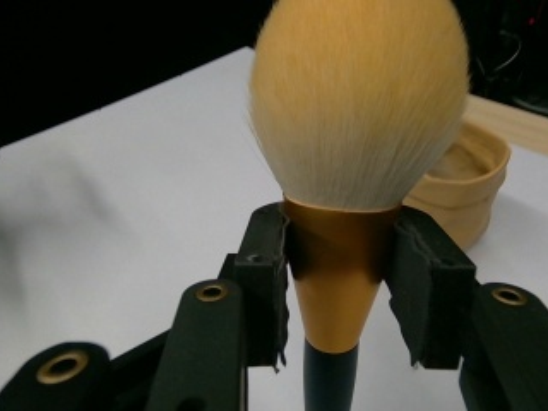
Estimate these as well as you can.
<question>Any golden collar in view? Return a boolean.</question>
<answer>true</answer>
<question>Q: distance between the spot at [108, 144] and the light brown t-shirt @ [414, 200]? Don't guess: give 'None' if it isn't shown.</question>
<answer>None</answer>
